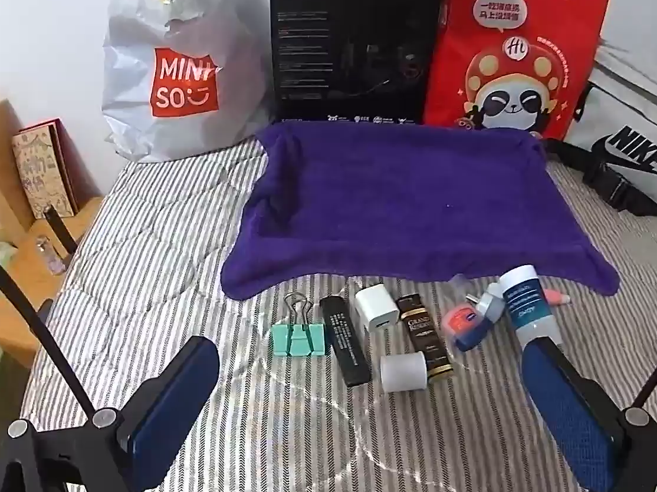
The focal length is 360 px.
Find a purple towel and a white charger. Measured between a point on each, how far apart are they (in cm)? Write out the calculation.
Purple towel: at (418, 202), depth ≈ 40.1 cm
White charger: at (375, 304), depth ≈ 28.7 cm
Difference in the image plane ≈ 10.4 cm
Depth difference = 40.1 - 28.7 = 11.4 cm
Total distance = √(difference in the image plane² + depth difference²) = √(10.4² + 11.4²) = 15.4 cm
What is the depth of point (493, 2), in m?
0.357
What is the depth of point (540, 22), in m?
0.374
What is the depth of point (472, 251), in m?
0.315
